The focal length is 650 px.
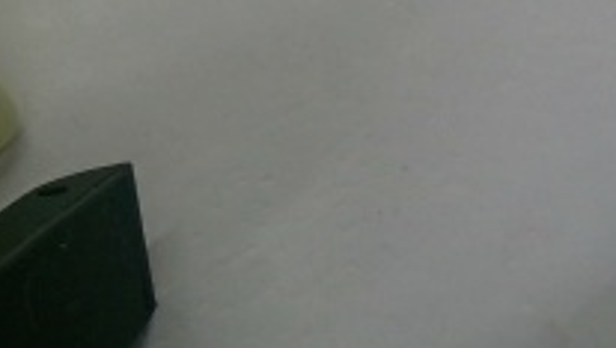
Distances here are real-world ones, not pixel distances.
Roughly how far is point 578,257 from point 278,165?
5.1cm

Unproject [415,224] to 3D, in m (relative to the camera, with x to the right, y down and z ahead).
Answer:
(0.017, 0.008, 0.101)

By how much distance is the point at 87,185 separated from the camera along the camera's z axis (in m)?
0.083

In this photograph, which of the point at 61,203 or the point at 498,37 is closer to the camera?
the point at 61,203

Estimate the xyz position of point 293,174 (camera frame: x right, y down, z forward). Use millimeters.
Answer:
(-2, 0, 108)

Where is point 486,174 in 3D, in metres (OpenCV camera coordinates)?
(0.029, 0.000, 0.103)

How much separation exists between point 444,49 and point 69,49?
67mm

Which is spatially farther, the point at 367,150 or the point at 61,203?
the point at 367,150

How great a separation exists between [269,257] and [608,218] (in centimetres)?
5.4

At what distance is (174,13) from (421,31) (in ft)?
0.148

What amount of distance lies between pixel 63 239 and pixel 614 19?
98mm

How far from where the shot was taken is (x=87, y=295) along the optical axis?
7.8 centimetres

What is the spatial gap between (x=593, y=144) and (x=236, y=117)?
0.061 meters

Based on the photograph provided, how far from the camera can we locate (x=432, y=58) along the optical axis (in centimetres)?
11.4

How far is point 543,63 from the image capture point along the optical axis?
11.1cm

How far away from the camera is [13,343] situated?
6.7 cm

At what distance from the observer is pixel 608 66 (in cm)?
10.9

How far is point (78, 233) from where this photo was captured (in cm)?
7.7

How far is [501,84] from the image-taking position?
0.362 feet

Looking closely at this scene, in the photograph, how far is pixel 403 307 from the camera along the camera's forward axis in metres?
0.095

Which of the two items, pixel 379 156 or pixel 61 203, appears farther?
pixel 379 156
